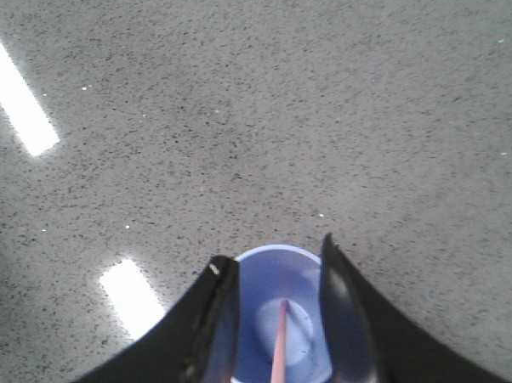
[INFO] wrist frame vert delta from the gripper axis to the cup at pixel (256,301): Down: 12.8 cm.
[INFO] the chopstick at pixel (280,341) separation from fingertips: 17.9 cm.
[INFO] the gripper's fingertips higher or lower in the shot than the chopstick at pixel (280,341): Higher.
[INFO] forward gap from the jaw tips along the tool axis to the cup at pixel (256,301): 15.5 cm.
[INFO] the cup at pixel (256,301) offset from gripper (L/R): Left: 1.4 cm.
